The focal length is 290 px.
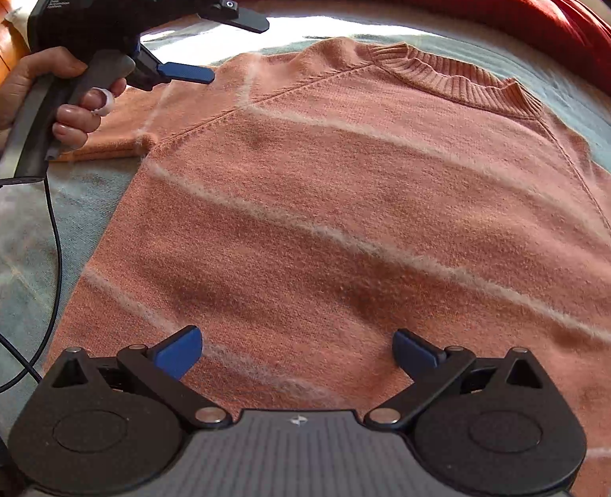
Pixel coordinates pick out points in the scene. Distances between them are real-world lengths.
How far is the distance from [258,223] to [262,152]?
62 millimetres

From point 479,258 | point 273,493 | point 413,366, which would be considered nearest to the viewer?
point 273,493

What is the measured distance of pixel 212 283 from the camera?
0.547 ft

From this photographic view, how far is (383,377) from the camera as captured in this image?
0.137m

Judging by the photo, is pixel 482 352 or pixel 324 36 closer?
pixel 482 352

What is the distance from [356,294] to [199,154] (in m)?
0.155

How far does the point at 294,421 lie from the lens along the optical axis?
0.055m

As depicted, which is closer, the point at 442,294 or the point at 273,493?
the point at 273,493

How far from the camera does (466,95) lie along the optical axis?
8.90 inches

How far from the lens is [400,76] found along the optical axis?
245 mm

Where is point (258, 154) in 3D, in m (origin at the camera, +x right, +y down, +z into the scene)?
(-0.034, -0.070, 0.208)

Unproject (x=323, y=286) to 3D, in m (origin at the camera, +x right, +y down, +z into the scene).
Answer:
(0.010, 0.021, 0.161)

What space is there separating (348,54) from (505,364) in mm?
304

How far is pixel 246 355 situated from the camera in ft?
0.487

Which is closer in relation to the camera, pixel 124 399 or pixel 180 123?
pixel 124 399

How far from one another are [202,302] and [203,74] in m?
0.226

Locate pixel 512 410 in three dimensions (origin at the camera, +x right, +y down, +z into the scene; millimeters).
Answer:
(48, 36, 48)

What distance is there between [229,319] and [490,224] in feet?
0.560

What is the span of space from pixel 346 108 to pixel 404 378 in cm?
20.5

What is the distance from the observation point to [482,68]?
245 millimetres

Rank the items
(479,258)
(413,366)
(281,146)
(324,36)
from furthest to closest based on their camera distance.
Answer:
(324,36) > (281,146) > (479,258) > (413,366)

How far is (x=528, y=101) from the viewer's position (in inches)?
8.51

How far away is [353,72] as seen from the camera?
25.0 cm
